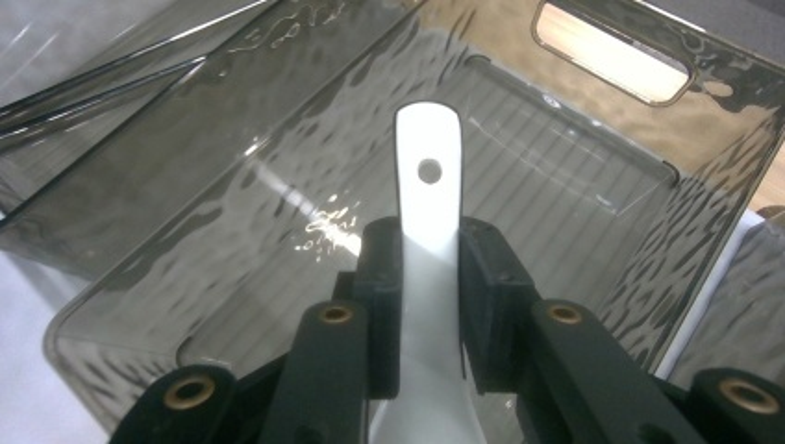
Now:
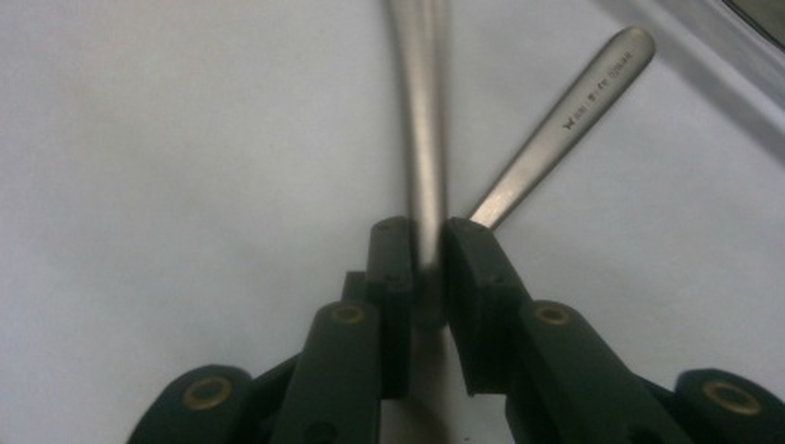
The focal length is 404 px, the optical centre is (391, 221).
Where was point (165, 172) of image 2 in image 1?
out of view
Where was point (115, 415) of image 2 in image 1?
out of view
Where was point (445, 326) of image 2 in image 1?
on the gripper
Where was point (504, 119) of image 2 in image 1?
out of view
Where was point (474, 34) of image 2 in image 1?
out of view
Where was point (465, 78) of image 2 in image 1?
out of view
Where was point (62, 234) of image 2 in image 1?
out of view
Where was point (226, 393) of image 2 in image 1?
on the gripper
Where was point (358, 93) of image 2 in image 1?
out of view
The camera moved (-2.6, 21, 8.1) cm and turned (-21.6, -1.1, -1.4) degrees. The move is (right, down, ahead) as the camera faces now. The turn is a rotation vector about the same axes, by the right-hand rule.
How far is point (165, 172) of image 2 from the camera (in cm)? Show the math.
Same point in image 1: out of view, so can't triangulate
Estimated depth ≈ 12.1 cm
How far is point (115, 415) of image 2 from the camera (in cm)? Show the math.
Same point in image 1: out of view, so can't triangulate
Estimated depth ≈ 11.8 cm
